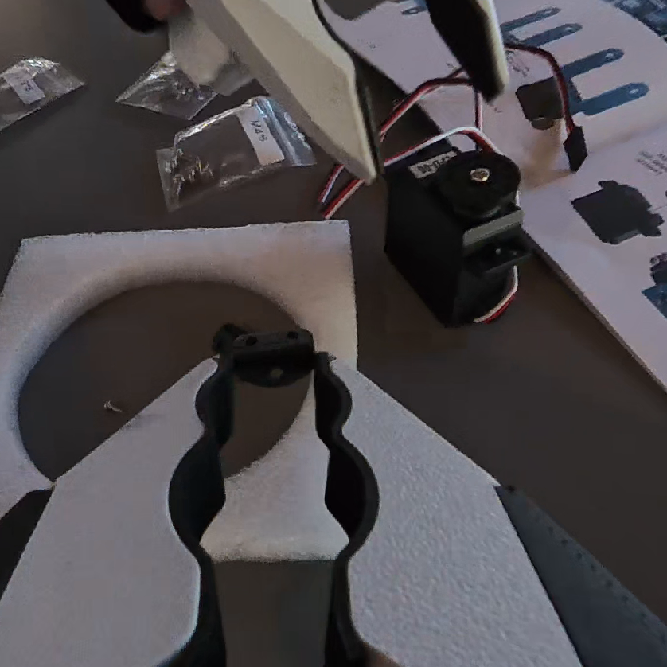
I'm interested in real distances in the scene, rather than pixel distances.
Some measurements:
- Between the spot at (375, 72) and the spot at (652, 323), how far is it?
- 16.8 cm
- What's the camera's distance to the spot at (479, 554)?
- 8.2 cm
- i need the depth for the spot at (652, 323)
- 20.8 cm
- Give me the range from the camera to the spot at (204, 406).
- 11.4 cm
- Distance of the spot at (375, 72) from the lens?
- 30.5 cm
- Estimate the distance that separates the spot at (204, 406) and the spot at (479, 554).
- 5.5 cm
